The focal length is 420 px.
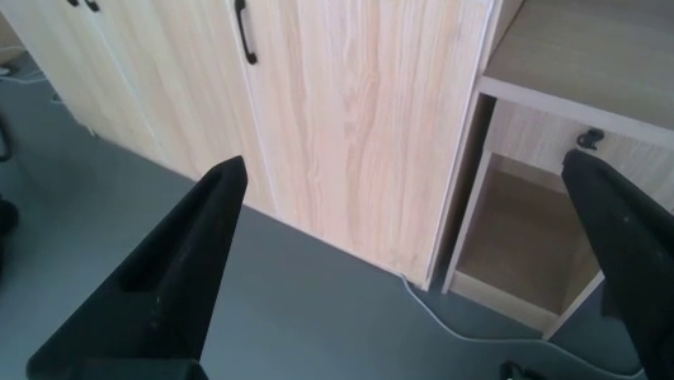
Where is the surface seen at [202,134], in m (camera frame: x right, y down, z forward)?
(-0.317, -0.132, 1.013)

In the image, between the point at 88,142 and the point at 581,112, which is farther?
the point at 88,142

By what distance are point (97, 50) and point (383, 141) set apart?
71.9cm

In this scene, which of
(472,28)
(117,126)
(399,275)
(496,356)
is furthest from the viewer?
(117,126)

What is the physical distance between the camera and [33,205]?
1.236 metres

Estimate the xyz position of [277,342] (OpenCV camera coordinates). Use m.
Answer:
(-0.138, 0.357, 0.993)

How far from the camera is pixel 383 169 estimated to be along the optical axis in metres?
0.786

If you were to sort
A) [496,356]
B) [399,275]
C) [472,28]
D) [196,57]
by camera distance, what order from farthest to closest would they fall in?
[399,275]
[496,356]
[196,57]
[472,28]

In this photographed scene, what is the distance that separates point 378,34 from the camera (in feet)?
1.950

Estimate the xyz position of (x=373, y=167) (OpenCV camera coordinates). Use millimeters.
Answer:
(71, -43, 794)

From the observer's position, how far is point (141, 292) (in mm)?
85

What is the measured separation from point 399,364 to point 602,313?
518 millimetres

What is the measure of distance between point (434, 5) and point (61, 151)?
128.5cm

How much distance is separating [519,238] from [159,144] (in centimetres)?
97.7

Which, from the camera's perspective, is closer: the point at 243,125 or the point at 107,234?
the point at 243,125

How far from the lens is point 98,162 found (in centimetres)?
132.2

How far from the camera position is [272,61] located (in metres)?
0.732

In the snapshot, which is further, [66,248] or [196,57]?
[66,248]

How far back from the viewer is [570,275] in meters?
0.931

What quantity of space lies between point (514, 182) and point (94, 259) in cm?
112.8

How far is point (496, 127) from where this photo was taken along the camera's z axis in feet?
2.033

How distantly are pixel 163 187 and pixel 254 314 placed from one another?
1.611ft

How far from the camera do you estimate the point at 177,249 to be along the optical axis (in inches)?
3.82
